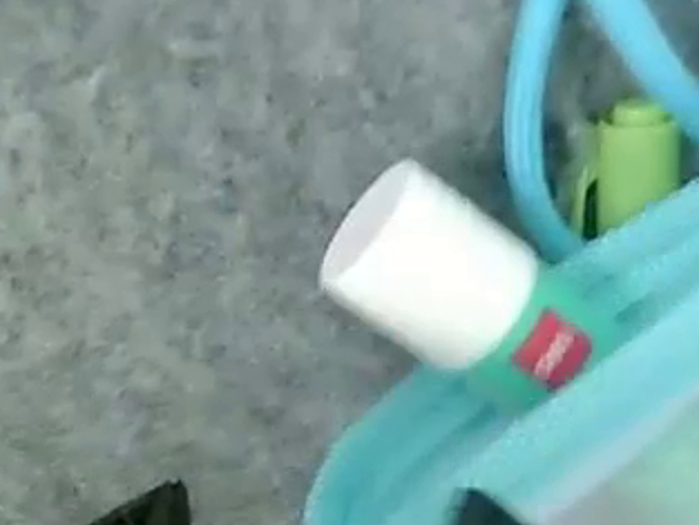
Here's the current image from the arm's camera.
[request] Please report the distance between the lens and point (x=394, y=81). Reply in plain English.
[reply] Around 15.3 cm.
[request] If you measured straight from point (x=56, y=479) to point (x=394, y=81) with a ruler, what would you get? Reply in plain English.
[reply] Looks like 9.2 cm.
[request] Looking at this photo, what's the depth of point (x=128, y=155)? Reply in plain English.
[reply] I'd say 15.5 cm.
[request] If you stretched a string from point (x=289, y=246) straight to point (x=70, y=336), how long would it be? Reply in plain English.
[reply] roughly 4.0 cm
[request] Is point (x=56, y=479) at less than 30 cm from the camera? Reply YES or NO.
[reply] YES
[request] How far does the camera sit from point (x=70, y=336)? Reply in plain English.
[reply] I'd say 16.6 cm.
[request] How far into the scene is point (x=289, y=246), counting from the camera? Reply in plain English.
[reply] I'd say 16.2 cm.
[request] Say how far point (x=155, y=459) is from point (x=253, y=501). Reply in plain English.
[reply] My estimate is 2.0 cm.
